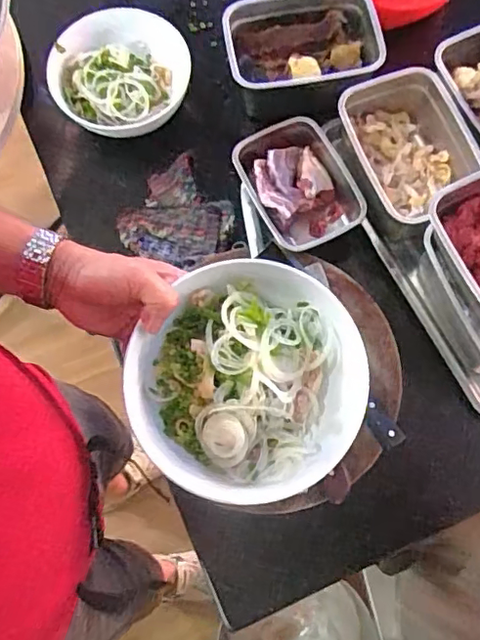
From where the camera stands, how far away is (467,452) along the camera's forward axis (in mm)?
683

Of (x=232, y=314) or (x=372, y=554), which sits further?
(x=372, y=554)

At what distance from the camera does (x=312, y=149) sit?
788mm

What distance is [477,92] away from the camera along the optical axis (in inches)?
29.12

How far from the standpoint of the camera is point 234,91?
2.791ft

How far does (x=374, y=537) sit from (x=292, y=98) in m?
0.608

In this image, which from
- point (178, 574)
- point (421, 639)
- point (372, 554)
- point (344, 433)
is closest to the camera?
point (344, 433)

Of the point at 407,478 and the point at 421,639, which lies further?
the point at 421,639

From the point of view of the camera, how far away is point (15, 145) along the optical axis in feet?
4.084

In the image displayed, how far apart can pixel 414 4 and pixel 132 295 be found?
631mm

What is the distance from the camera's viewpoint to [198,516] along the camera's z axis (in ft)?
2.249

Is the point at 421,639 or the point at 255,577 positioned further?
the point at 421,639

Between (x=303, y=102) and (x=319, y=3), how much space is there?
140mm

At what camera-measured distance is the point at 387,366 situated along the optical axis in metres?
0.689

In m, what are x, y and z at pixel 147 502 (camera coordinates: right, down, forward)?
(-0.222, 0.439, 1.312)

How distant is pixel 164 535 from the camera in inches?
51.06

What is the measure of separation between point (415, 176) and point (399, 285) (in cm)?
15.2

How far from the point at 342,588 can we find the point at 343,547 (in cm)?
62.9

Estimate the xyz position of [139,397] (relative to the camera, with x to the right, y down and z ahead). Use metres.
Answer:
(-0.083, 0.065, 0.462)

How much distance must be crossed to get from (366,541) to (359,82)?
0.593 m

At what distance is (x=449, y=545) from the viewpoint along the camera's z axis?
32.93 inches

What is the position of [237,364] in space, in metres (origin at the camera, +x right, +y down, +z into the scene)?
(-0.002, 0.037, 0.452)

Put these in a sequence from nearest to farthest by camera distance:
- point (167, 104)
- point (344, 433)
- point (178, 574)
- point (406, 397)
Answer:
point (344, 433), point (406, 397), point (167, 104), point (178, 574)
